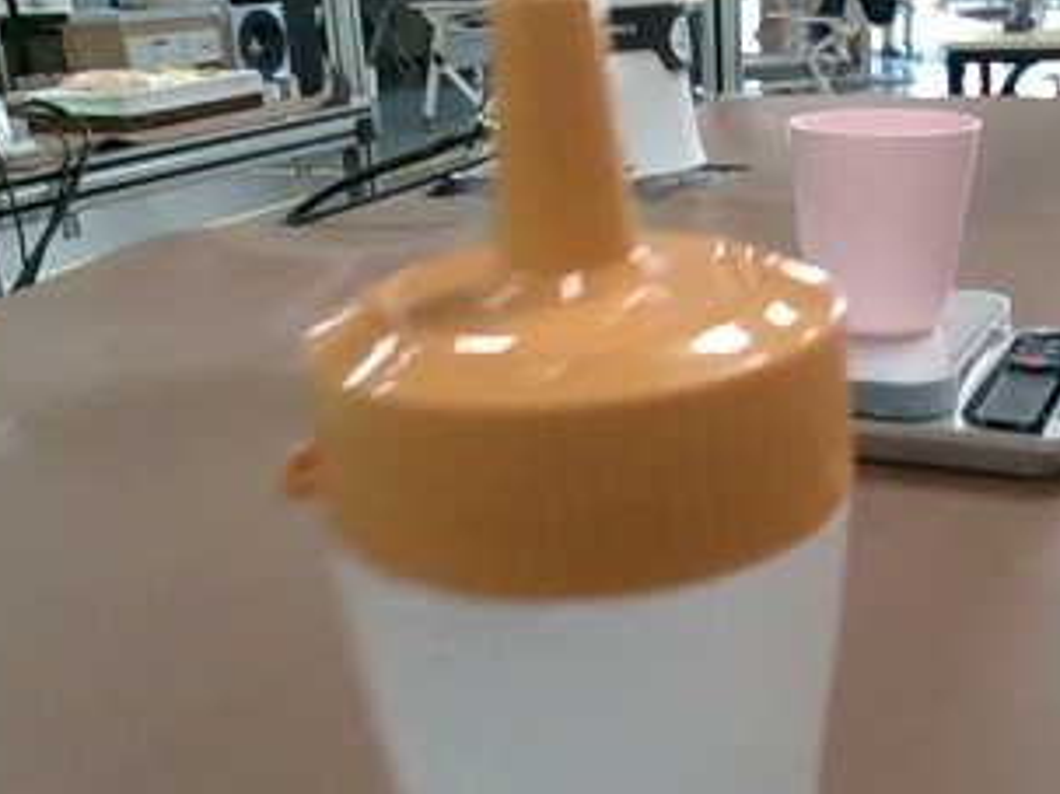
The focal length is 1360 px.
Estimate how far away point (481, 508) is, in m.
0.11
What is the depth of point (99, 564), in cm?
46.6
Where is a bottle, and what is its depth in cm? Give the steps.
Position in the image: (589, 725)
Edge pixels: (338, 573), (844, 545)
Size in the image = sqrt((844 - 338)**2 + (573 - 545)**2) = 507 px
True size ~ 4.8 cm
Depth = focal length * true size / size in the image = 1360 * 4.8 / 507 = 12.9 cm
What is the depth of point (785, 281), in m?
0.12
